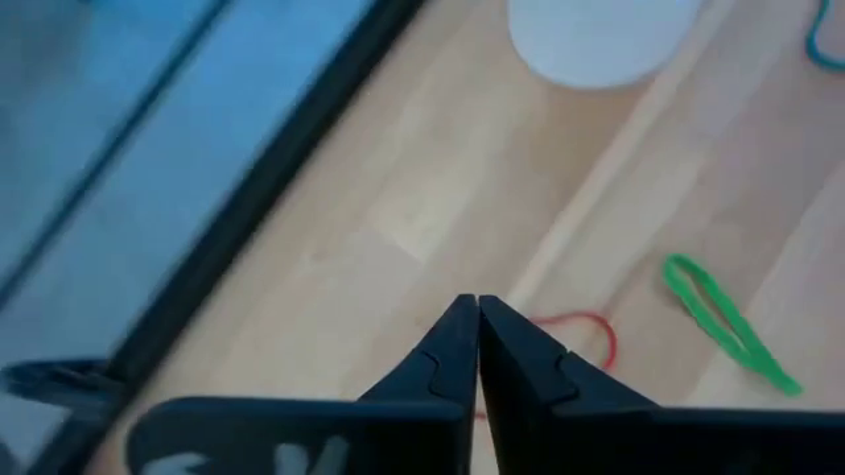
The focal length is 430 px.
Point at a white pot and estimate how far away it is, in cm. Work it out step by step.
Location: (601, 37)
Edge pixels: (512, 44), (677, 44)
Apparent size = 677 − 512 = 165 px
Physical size ≈ 9.0 cm
Depth = focal length × physical size ÷ apparent size = 430 × 9.0 ÷ 165 = 23.5 cm
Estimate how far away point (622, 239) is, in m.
0.217
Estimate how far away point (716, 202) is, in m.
0.212
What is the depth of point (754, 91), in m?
0.220
